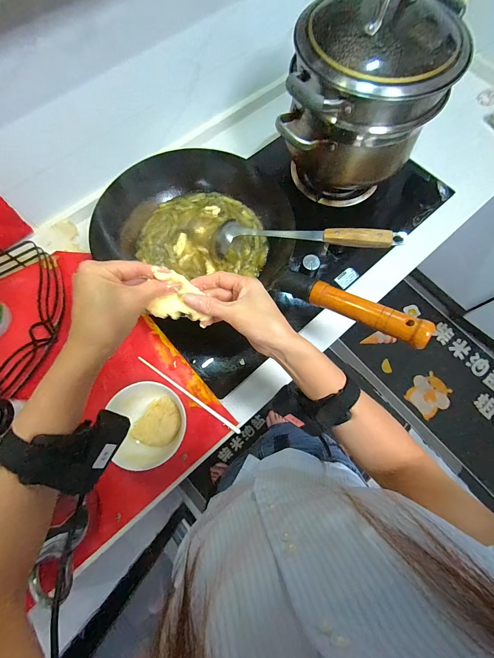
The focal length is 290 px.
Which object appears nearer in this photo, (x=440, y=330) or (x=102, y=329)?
(x=102, y=329)

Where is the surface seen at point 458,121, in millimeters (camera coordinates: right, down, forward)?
(581, -571, 786)

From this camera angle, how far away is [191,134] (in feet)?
2.23

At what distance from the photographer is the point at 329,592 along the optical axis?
0.604 feet

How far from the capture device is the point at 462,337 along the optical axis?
137.0 centimetres

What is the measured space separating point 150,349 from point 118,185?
0.32 meters

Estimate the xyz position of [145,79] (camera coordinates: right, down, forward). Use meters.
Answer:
(-0.196, -0.485, 0.556)

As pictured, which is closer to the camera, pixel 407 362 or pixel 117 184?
pixel 117 184

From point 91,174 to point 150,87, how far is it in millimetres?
215

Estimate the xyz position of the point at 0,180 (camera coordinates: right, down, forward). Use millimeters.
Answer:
(-451, -272, 524)

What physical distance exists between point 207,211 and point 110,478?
52.4 centimetres

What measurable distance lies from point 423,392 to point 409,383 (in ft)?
0.22

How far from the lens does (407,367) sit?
4.329ft

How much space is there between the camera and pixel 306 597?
184 mm

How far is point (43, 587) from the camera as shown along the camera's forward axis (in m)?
0.37

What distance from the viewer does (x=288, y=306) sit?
606 millimetres

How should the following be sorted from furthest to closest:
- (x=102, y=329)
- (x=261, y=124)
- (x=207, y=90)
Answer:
(x=261, y=124) → (x=207, y=90) → (x=102, y=329)

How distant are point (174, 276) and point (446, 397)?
143.3 centimetres

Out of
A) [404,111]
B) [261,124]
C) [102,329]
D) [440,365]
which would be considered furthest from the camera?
[440,365]

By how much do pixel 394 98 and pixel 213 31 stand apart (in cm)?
38.5

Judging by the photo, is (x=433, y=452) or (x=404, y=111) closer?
(x=404, y=111)

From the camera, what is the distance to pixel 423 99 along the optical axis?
1.555 ft

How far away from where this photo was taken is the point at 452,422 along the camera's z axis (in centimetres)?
127.3
